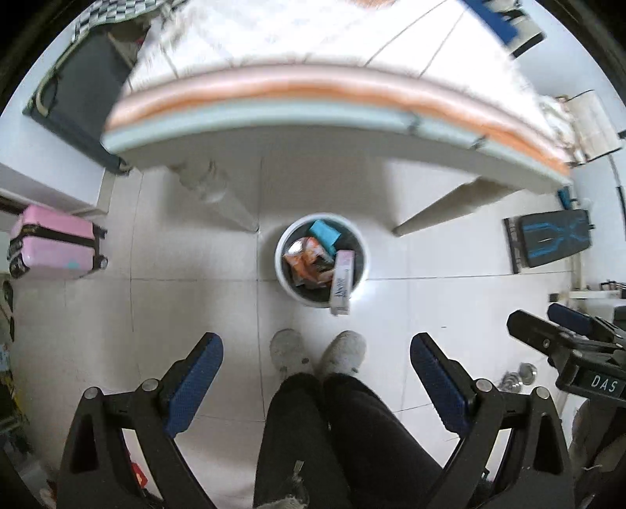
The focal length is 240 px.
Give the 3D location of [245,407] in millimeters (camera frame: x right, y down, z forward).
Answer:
(-270, 545, 777)

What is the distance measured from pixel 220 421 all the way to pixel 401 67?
1128 millimetres

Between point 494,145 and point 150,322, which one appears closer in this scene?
point 494,145

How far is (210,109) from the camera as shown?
0.162 meters

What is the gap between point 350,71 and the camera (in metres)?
0.168

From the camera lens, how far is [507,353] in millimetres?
871

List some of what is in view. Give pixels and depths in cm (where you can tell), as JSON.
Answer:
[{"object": "teal packet", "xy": [324, 231]}, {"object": "white trash bin", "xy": [283, 274], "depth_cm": 64.1}, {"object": "tiled floor", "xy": [196, 305], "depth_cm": 79.5}, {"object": "toothpaste box", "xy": [342, 281]}, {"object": "orange snack bag", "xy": [307, 264], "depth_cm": 65.9}, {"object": "bench", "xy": [313, 113], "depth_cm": 17.4}]

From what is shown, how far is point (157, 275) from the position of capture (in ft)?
2.590

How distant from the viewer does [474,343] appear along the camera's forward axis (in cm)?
85.8

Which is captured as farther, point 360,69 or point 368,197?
point 368,197

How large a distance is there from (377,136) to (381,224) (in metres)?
0.688

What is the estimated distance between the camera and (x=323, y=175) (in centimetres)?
86.0

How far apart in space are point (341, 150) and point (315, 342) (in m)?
0.709

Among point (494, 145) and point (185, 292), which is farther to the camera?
point (185, 292)

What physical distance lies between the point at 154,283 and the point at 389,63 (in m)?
0.977

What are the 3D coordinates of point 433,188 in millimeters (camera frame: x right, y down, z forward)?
(491, -319, 888)

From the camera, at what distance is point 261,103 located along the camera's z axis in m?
0.166

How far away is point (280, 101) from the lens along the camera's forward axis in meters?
0.167
